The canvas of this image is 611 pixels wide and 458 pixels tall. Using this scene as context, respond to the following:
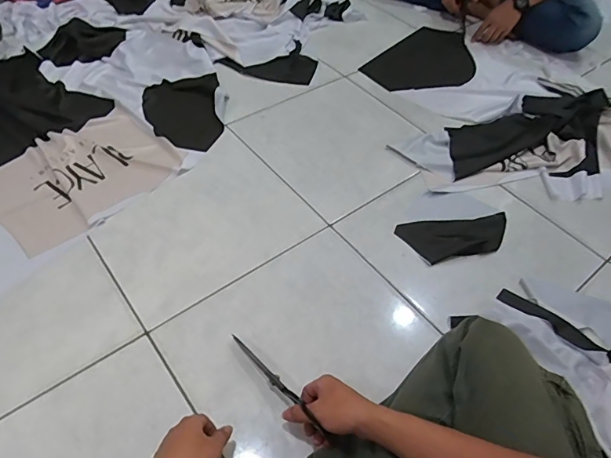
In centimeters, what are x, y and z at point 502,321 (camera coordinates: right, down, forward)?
(33.8, 15.8, 75.0)

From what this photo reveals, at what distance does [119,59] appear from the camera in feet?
3.94

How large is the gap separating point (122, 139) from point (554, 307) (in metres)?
0.95

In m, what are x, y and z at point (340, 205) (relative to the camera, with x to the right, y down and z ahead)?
(0.073, -0.049, 0.924)

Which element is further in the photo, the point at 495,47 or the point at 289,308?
the point at 495,47

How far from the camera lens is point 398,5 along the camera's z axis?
4.925 feet

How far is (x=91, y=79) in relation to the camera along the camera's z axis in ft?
3.77

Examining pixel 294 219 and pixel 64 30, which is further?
pixel 64 30

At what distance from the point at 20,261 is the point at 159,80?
60.4 centimetres

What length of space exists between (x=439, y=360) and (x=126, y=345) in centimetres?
48.2

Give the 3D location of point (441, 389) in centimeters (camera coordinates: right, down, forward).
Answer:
(18.0, 21.2, 57.8)

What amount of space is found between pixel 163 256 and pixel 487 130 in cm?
84.0

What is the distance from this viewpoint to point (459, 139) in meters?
1.09

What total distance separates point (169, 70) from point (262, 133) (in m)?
0.35

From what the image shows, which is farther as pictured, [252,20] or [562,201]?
[252,20]

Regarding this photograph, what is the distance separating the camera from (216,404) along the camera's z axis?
0.65m

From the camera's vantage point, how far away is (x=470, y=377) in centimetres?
58.3

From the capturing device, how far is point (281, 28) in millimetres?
1332

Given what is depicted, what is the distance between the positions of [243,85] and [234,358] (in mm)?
772

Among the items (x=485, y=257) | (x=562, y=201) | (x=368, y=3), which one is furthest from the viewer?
(x=368, y=3)

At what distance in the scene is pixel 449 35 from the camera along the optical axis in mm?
1449

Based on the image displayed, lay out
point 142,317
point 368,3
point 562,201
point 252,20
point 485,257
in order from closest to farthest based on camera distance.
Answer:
point 142,317 < point 485,257 < point 562,201 < point 252,20 < point 368,3

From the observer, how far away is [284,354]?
717mm
